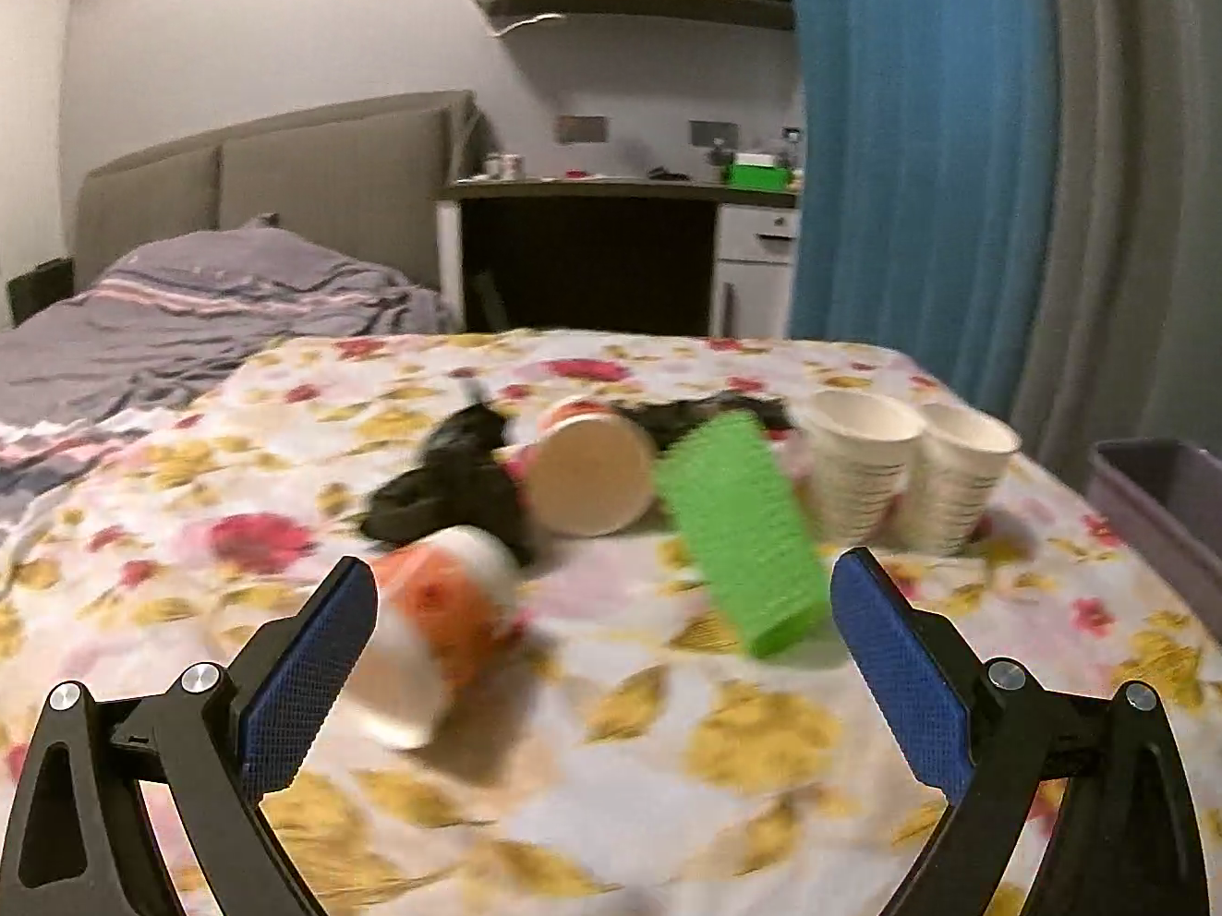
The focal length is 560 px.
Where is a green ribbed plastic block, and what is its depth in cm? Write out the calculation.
Position in the image: (745, 535)
Edges: (691, 564), (802, 508)
Apparent size = √((802 - 691)² + (564 - 508)²) = 124 px
Physical size ≈ 5.8 cm
Depth = focal length × physical size / apparent size = 560 × 5.8 / 124 = 26.2 cm
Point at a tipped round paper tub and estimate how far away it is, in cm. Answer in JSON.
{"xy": [593, 479], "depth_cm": 30.3}
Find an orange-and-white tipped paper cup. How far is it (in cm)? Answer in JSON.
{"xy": [436, 632], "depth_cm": 17.8}
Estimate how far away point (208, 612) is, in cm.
22.4
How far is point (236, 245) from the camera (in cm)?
138.4
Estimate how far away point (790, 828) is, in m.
0.149
